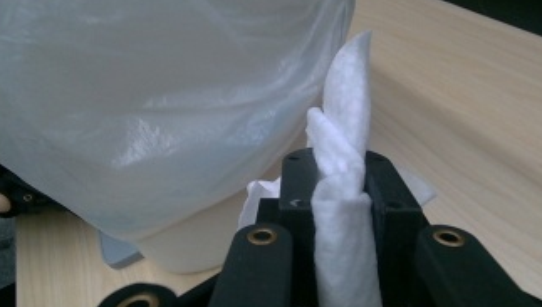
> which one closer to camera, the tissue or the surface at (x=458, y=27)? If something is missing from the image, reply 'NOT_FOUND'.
Closer: the tissue
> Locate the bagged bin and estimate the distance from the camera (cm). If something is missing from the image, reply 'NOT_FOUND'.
(x=135, y=76), 15.1 centimeters
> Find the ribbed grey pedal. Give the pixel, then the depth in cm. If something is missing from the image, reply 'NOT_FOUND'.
NOT_FOUND
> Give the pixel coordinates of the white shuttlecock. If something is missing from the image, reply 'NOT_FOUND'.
NOT_FOUND
